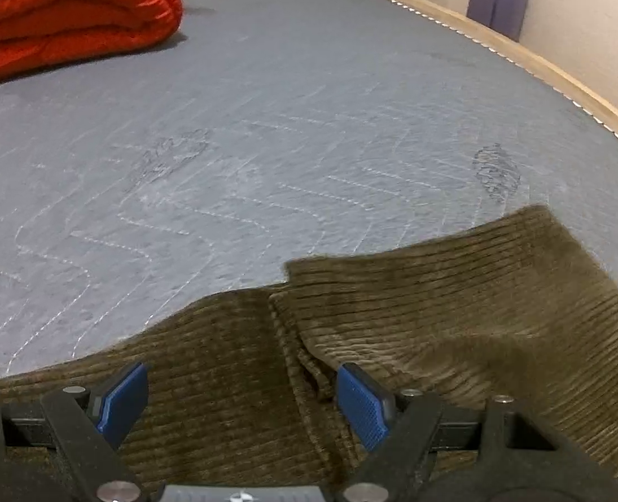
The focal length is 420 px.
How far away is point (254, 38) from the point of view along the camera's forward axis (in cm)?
85.2

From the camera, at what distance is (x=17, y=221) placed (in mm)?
377

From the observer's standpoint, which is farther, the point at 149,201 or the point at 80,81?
the point at 80,81

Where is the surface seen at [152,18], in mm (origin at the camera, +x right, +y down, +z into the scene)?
(-288, -463, 698)

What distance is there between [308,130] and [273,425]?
0.425 metres

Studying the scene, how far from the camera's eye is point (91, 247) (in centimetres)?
36.8

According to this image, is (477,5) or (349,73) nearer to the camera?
(349,73)

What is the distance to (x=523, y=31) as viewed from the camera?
1298mm

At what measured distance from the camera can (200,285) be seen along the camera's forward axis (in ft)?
1.171

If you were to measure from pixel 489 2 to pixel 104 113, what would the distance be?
134.5 centimetres

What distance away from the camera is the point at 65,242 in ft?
1.203

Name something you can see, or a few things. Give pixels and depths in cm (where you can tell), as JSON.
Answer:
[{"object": "grey bed", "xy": [200, 146], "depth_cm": 51.1}, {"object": "olive corduroy pants", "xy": [454, 332]}, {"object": "red folded quilt", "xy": [31, 16], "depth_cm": 56.4}]

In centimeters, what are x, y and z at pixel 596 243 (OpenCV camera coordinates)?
(41.9, -1.6, 50.3)

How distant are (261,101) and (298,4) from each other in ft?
2.457

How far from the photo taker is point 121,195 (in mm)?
426

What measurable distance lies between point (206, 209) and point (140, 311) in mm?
141

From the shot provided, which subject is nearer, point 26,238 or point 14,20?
point 26,238

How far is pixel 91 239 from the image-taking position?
0.375 meters
